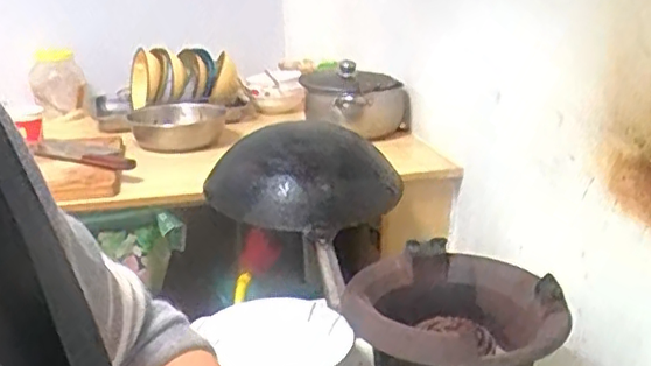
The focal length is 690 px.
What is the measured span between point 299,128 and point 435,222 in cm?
32.2

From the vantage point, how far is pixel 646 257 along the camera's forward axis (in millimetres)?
838

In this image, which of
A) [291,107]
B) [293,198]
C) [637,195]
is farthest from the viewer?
[291,107]

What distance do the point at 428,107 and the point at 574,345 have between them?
0.555 m

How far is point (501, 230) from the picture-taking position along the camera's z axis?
114.8 cm

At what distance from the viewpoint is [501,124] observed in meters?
1.117

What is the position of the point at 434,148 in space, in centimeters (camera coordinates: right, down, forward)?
(21.5, -6.8, 136.2)

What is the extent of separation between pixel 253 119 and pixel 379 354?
0.923 m

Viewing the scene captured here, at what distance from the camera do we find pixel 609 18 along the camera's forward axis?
2.041ft

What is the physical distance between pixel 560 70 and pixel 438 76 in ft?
1.548

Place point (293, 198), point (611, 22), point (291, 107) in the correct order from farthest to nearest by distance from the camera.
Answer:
point (291, 107) → point (293, 198) → point (611, 22)

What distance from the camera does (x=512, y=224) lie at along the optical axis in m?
1.114

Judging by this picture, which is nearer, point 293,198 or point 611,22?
point 611,22

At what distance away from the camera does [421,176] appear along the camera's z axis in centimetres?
136.1

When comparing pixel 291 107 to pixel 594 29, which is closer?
pixel 594 29

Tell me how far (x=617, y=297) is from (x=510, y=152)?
12.00 inches

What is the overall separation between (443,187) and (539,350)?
1.902 ft

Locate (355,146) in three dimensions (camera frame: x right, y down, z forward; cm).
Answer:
(5.0, -6.2, 116.9)

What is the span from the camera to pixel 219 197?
1153 mm

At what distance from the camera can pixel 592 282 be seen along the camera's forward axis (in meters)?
0.931

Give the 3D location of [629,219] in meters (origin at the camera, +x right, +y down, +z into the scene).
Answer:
(0.374, 0.045, 0.851)

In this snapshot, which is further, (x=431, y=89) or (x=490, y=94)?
(x=431, y=89)

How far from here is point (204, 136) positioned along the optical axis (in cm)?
146.3
